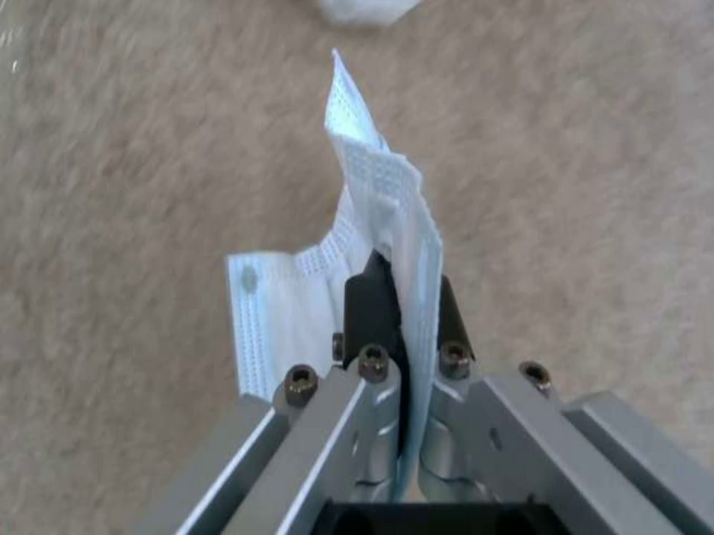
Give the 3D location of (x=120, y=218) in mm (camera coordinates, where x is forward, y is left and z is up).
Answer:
(136, 91, 15)

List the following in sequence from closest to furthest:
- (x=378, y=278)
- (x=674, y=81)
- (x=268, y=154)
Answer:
(x=378, y=278)
(x=268, y=154)
(x=674, y=81)

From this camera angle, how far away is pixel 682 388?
0.176m

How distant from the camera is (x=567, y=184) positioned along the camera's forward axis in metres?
0.178

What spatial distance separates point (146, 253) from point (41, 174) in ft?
0.143

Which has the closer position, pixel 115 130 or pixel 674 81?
pixel 115 130

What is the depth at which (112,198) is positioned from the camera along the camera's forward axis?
0.449ft

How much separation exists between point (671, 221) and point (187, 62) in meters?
0.241

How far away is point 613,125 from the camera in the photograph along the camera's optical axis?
0.615ft

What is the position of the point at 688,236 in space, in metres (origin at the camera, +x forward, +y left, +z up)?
(0.189, -0.171, 0.013)

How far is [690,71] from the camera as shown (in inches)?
7.89

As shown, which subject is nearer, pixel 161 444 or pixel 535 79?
pixel 161 444

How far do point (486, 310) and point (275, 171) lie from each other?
0.334 ft

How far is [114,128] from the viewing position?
0.140 meters

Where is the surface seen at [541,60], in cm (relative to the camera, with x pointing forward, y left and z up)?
(18.4, -9.2, 8.0)

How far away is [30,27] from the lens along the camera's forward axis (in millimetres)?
139

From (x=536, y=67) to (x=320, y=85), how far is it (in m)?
0.111

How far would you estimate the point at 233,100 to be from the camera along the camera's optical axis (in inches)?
5.94

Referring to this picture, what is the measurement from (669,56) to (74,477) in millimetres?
312

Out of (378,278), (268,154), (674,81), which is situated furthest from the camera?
(674,81)

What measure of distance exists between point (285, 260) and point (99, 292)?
68 mm

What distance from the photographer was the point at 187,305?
13.7cm

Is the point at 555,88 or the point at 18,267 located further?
the point at 555,88
